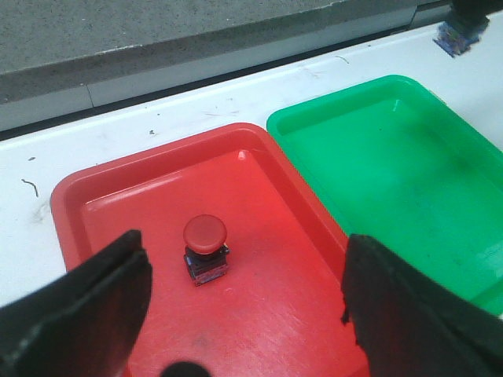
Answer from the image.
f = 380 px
Where is the red button located with respect to the camera? Answer as x, y, z in mm, with axes x right, y down, z forward.
-41, 55, 336

